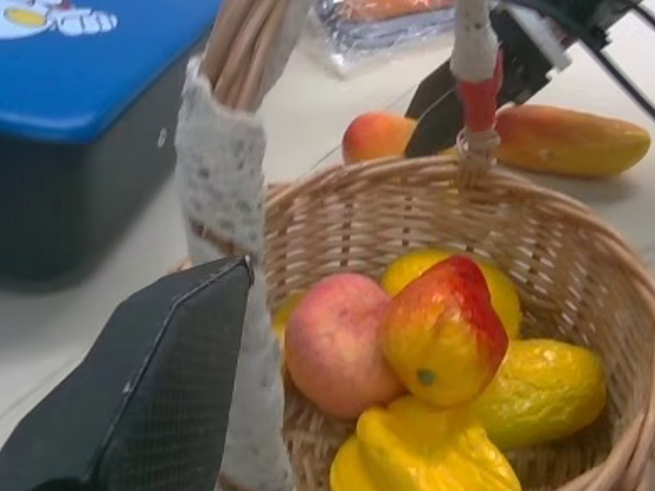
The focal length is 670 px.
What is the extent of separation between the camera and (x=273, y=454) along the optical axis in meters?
0.148

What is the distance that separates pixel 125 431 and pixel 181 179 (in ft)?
0.260

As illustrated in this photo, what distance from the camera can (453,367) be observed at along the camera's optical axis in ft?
0.796

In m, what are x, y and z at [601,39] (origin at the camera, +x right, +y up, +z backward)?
(0.164, 0.124, -0.380)

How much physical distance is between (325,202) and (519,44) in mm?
164

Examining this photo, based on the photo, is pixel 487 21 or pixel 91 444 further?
pixel 487 21

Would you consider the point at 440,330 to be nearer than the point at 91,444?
No

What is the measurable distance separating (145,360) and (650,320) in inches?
8.38

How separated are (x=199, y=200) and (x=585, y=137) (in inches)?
14.26

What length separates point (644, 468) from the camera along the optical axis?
0.179 meters

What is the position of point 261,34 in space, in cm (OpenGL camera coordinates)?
(-1.2, 4.0, -12.6)

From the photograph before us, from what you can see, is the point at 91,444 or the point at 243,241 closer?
the point at 91,444

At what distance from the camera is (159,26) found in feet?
1.473

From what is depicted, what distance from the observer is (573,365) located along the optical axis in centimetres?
26.8

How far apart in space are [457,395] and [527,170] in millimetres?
269

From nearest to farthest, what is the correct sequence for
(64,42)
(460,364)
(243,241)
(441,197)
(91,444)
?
(91,444), (243,241), (460,364), (441,197), (64,42)

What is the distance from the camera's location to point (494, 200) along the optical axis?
1.014 feet

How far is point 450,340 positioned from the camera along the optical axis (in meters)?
0.243

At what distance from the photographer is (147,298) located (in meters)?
0.080

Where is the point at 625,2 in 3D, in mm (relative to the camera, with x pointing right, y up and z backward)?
(172, 142, -365)

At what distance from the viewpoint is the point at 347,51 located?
2.126ft

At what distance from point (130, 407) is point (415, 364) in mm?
193

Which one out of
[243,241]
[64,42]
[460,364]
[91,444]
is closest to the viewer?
[91,444]
